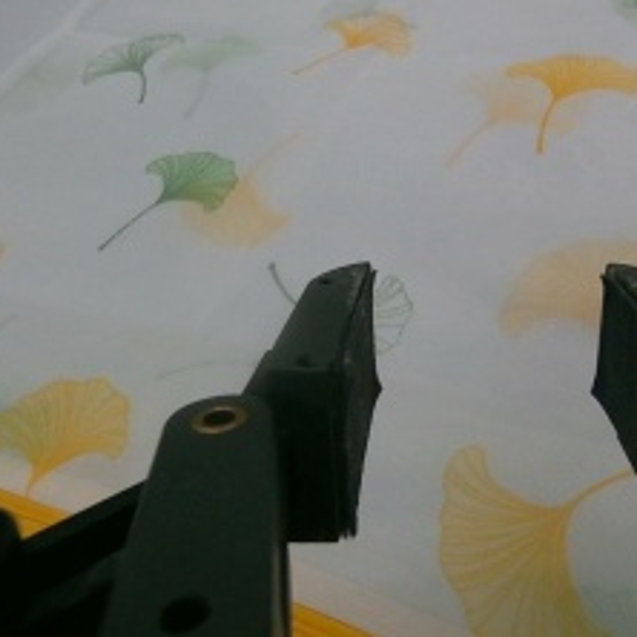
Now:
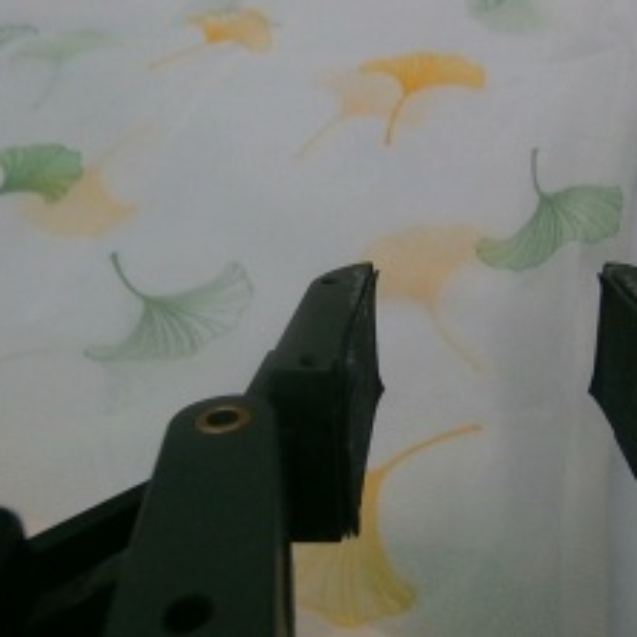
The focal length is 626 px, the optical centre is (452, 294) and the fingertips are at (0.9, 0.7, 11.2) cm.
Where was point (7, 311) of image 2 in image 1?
[176, 319]
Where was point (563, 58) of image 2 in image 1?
out of view
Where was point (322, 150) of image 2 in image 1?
[472, 159]
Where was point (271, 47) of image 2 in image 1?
[410, 51]
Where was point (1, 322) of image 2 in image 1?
[172, 331]
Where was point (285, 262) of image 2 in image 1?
[446, 278]
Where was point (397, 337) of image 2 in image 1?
[560, 359]
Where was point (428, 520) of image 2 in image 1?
[623, 564]
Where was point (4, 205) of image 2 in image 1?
[165, 213]
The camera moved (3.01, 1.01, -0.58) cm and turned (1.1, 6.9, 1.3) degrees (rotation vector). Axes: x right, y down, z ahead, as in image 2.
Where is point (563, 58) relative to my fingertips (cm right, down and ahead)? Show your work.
Match in image 1: out of view, so can't triangulate
Depth ≈ 27.4 cm
Right of the camera = (x − centre x) × depth ÷ focal length = (563 − 452) × 27.4 ÷ 626 = 4.9 cm
Down from the camera = (y − centre y) × depth ÷ focal length = (58 − 294) × 27.4 ÷ 626 = -10.3 cm
Offset = (right, down, depth) − fingertips = (4.9, -10.3, 27.4) − (0.9, 0.7, 11.2) = (4.0, -11.0, 16.2) cm
Would closing now pinch that exact spot? no
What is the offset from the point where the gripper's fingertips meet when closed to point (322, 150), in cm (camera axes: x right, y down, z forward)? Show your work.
Match in image 1: (472, 159)
Lens distortion: small
Corrected for the turn = (472, 159) rotated by (-1.1, -6.9, -1.3) degrees = (394, 172)
Shift in x = 394 − 322 = 72 px
Pixels from centre = 394 − 452 = -58 px
Depth = (focal length × move right − pixels from centre × move ahead) ÷ shift = (626 × 3.01 − (-58) × (-0.58)) ÷ 72 = (1884.26 − 33.64) ÷ 72 = 1850.62 ÷ 72 = 25.7 cm
Right of the camera = (x − centre x) × depth ÷ focal length = (322 − 452) × 25.7 ÷ 626 = -5.3 cm
Down from the camera = (y − centre y) × depth ÷ focal length = (150 − 294) × 25.7 ÷ 626 = -5.9 cm
Offset = (right, down, depth) − fingertips = (-5.3, -5.9, 25.7) − (0.9, 0.7, 11.2) = (-6.2, -6.6, 14.5) cm
Would closing now pinch that exact spot? no
